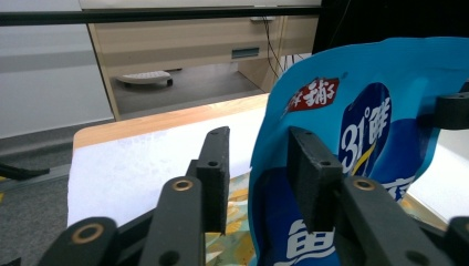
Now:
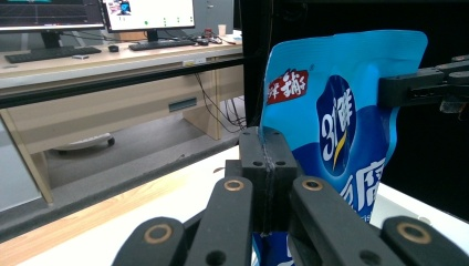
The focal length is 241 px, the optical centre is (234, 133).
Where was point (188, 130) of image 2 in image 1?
[242, 82]
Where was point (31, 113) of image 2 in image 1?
[114, 38]
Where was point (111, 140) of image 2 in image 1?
[170, 80]
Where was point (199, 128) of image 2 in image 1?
[253, 82]
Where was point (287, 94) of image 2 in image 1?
moved
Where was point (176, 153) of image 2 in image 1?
hidden
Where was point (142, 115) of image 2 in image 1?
[206, 57]
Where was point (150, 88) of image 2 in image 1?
[219, 30]
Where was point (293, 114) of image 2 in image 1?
moved
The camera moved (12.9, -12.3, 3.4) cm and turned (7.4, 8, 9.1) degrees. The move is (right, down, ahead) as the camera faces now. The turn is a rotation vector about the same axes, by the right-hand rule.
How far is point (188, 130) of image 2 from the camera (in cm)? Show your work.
Same point in image 1: (242, 82)
Lens distortion: small
Corrected for the turn = (242, 82) rotated by (-7.4, -8, -9.1) degrees = (203, 116)
Disparity in x = 203 - 188 = 15 px
Pixels from centre = 203 - 234 = -31 px
Depth = (focal length * move right - pixels from centre * move ahead) / disparity = (241 * 12.9 - (-31) * 3.4) / 15 = (3108.9 - (-105.4)) / 15 = 3214.3 / 15 = 214.3 cm
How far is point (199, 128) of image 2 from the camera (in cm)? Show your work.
Same point in image 1: (253, 82)
Lens distortion: small
Corrected for the turn = (253, 82) rotated by (-7.4, -8, -9.1) degrees = (214, 114)
Disparity in x = 214 - 199 = 15 px
Pixels from centre = 214 - 234 = -20 px
Depth = (focal length * move right - pixels from centre * move ahead) / disparity = (241 * 12.9 - (-20) * 3.4) / 15 = (3108.9 - (-68)) / 15 = 3176.9 / 15 = 211.8 cm
